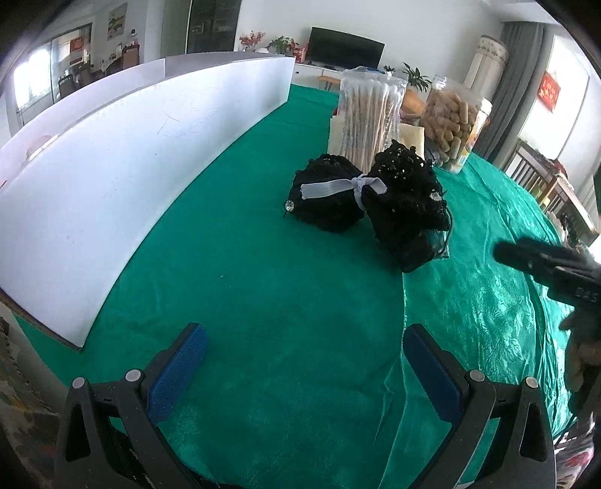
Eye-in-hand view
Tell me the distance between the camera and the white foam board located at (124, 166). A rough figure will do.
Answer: It's about 9cm away.
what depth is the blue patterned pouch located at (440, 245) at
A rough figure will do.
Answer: 14cm.
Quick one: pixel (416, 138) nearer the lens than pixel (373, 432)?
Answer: No
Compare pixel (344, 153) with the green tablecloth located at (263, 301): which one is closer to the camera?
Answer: The green tablecloth located at (263, 301), by the look of it.
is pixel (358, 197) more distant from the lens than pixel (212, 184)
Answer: No
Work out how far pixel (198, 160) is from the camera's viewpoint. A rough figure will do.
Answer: Close to 17cm.
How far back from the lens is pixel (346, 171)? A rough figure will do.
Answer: Its depth is about 15cm.
